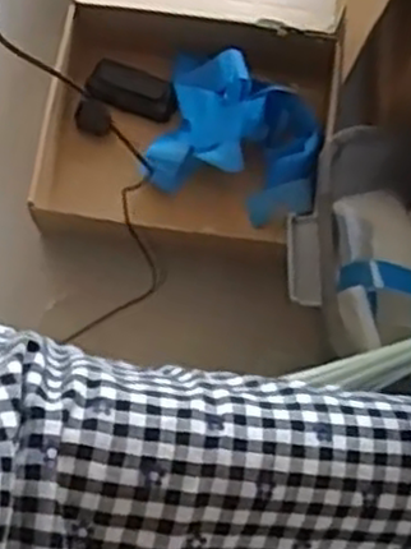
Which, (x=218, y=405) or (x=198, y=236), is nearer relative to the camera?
(x=218, y=405)

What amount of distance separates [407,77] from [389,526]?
531 millimetres

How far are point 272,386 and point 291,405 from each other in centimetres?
1.9

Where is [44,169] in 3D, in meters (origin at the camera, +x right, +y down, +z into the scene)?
(-0.201, -0.131, 1.103)

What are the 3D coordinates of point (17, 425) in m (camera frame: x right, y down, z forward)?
(-0.083, 0.067, 0.387)

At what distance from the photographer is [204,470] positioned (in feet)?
1.359

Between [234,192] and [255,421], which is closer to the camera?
[255,421]

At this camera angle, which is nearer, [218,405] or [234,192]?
[218,405]

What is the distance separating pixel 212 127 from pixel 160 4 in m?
0.164

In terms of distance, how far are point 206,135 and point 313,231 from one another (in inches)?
8.84

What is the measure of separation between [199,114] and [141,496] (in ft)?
2.242

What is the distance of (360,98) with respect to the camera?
937 mm

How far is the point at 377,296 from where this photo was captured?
0.903 metres

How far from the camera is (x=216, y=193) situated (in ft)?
3.461

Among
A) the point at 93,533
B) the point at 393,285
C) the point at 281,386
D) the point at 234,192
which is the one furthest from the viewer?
the point at 234,192

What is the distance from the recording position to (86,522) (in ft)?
1.322

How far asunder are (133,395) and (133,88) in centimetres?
69.8

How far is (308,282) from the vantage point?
2.798 feet

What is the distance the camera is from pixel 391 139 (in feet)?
3.013

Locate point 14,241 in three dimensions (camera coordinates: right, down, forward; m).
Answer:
(-0.242, -0.041, 1.121)

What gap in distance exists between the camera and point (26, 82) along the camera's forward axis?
3.697 ft

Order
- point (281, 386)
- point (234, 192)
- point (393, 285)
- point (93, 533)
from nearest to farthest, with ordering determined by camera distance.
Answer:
1. point (93, 533)
2. point (281, 386)
3. point (393, 285)
4. point (234, 192)

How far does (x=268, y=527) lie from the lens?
0.426 metres
